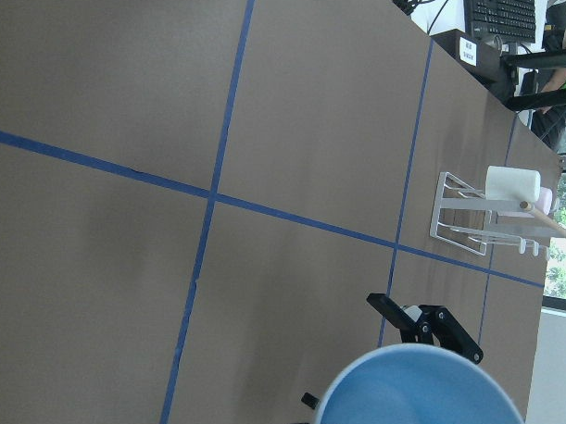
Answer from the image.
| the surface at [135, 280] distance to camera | 45.8 cm |
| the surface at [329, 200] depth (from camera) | 65.2 cm |
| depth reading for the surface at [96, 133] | 42.6 cm |
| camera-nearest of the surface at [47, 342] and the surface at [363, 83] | the surface at [47, 342] |
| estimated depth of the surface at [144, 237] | 46.3 cm |
